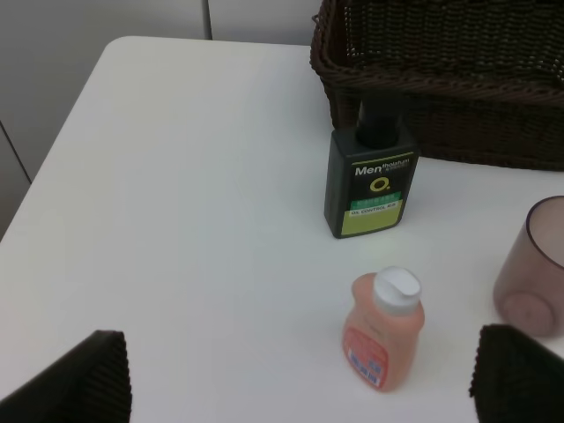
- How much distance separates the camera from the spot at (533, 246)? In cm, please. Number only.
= 39.6
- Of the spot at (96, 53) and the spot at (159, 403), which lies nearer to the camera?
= spot at (159, 403)
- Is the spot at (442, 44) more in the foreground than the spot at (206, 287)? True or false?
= false
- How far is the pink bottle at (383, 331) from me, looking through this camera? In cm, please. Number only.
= 38.0
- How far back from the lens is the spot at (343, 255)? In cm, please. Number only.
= 51.8
